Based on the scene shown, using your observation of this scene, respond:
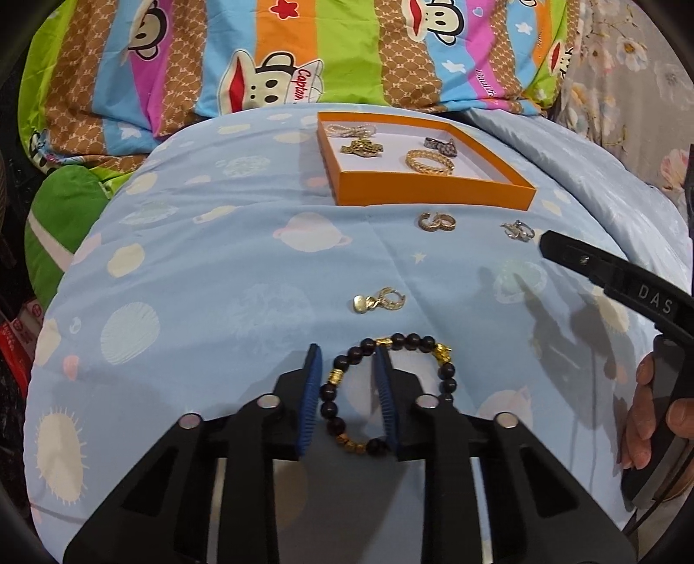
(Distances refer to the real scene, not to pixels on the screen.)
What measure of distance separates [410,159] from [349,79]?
347 millimetres

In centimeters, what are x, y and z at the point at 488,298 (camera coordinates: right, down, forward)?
(9.2, 1.0, 15.6)

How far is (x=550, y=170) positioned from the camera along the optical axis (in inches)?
13.45

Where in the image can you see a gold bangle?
[430, 162]

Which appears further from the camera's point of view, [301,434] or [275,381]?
[275,381]

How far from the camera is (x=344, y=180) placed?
18.3 centimetres

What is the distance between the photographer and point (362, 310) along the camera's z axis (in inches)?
5.66

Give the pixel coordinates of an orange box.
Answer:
(434, 191)

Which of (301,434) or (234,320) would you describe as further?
(234,320)

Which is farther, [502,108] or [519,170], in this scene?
[502,108]

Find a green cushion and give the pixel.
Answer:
(65, 226)

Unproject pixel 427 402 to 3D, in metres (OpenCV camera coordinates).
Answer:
(0.026, 0.038, 0.075)

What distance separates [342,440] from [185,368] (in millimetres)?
84

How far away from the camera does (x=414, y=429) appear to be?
6.8cm

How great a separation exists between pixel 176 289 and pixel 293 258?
0.258 feet

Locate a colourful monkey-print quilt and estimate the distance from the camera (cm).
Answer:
[282, 57], 38.2 cm

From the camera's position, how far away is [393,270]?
0.165 meters

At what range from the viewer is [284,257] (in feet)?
0.544

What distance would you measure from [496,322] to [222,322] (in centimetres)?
16.0

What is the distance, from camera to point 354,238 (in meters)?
0.181

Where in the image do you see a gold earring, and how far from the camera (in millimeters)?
(380,300), 149 millimeters

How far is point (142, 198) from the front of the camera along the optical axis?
8.19 inches

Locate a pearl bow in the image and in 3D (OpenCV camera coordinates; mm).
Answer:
(347, 129), at (1, -204, 314)
